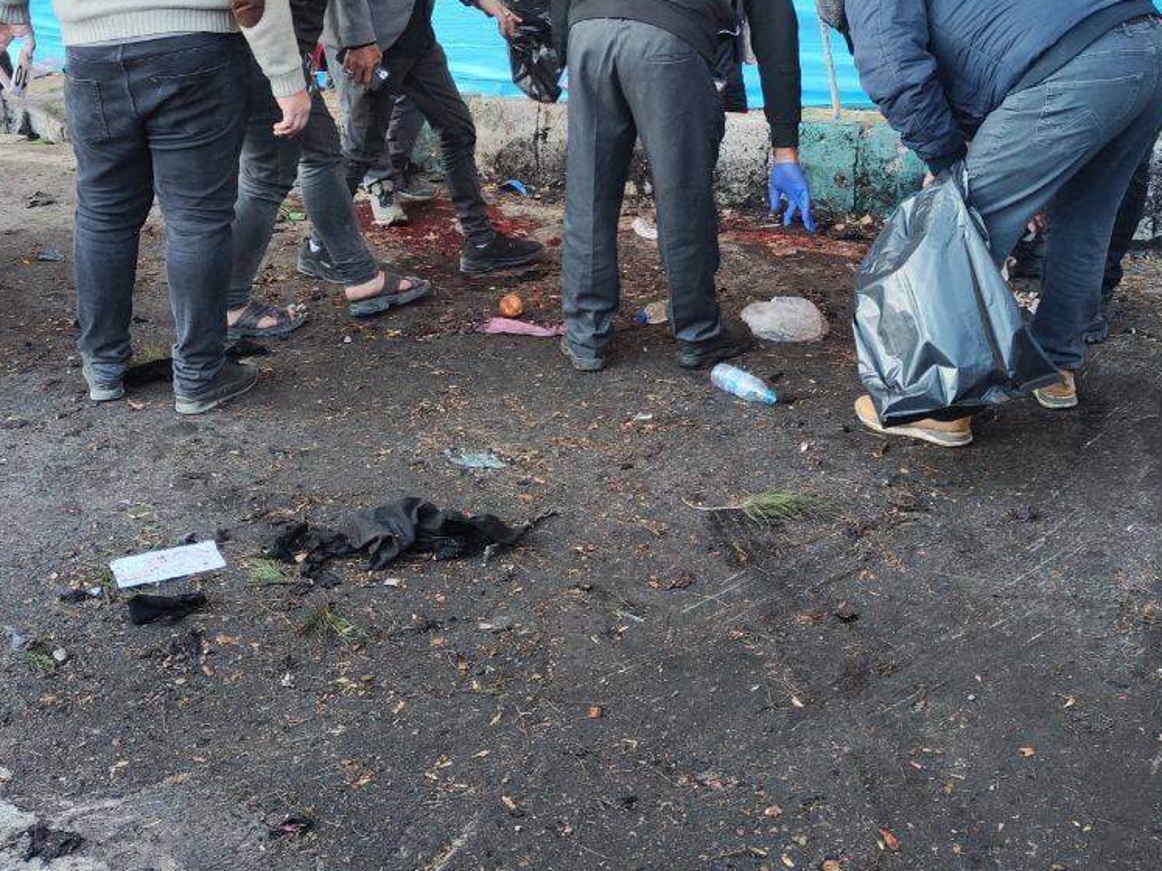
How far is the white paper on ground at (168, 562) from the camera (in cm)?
321.5
